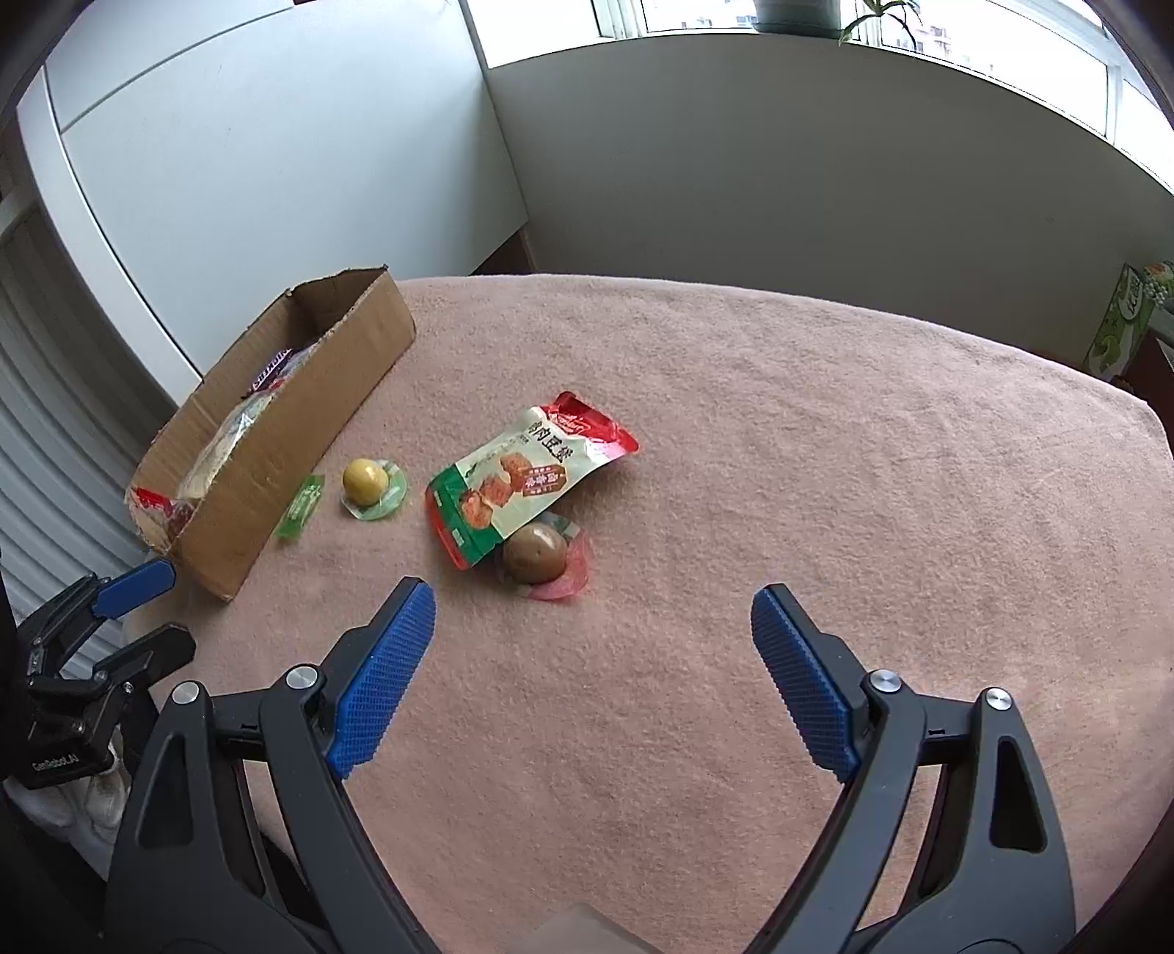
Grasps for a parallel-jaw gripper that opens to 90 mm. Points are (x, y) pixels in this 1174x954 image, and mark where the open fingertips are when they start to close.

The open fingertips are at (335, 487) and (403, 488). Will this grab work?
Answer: Yes

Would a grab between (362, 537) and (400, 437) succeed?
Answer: No

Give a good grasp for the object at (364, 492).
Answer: [[340, 486], [398, 484]]

